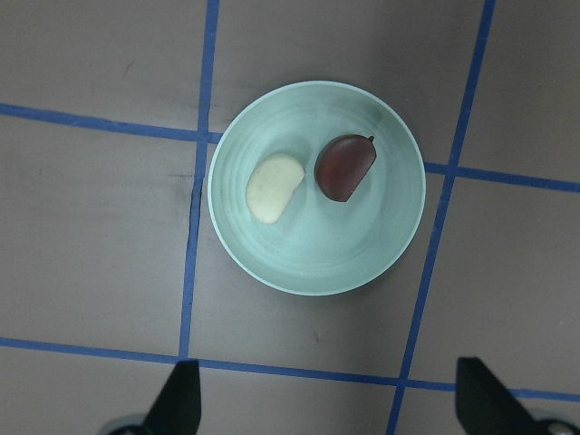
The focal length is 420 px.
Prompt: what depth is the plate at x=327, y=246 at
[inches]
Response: 16.5

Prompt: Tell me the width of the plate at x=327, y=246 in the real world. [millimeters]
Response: 198

